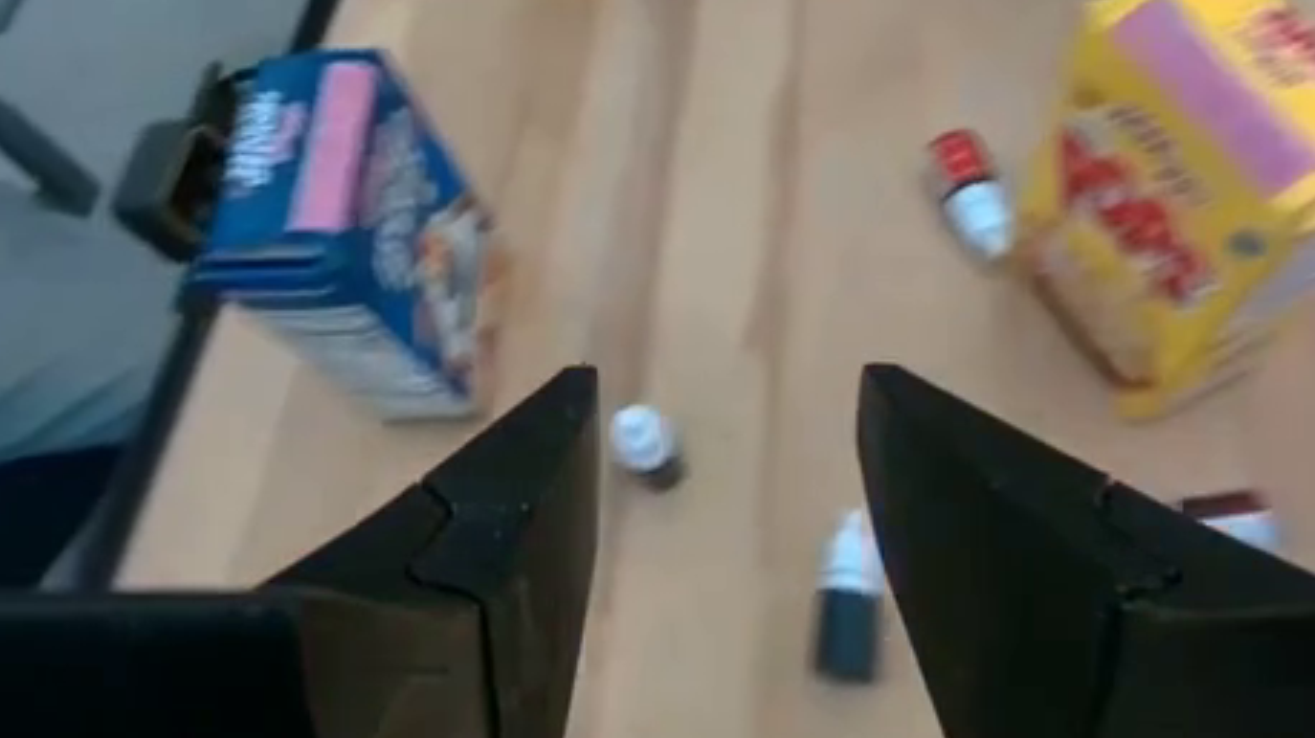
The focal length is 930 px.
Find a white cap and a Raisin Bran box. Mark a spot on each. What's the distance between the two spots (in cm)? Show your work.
White cap: pixel (980, 213), depth ~ 32.1 cm
Raisin Bran box: pixel (348, 251), depth ~ 24.1 cm
Offset across the image ~ 19.4 cm
Depth offset = 32.1 - 24.1 = 8.0 cm
Total distance = sqrt(offset across the image**2 + depth offset**2) = sqrt(19.4**2 + 8.0**2) = 21.0 cm
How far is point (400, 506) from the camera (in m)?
0.071
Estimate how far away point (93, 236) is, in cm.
75.2
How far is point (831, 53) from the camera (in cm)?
38.8
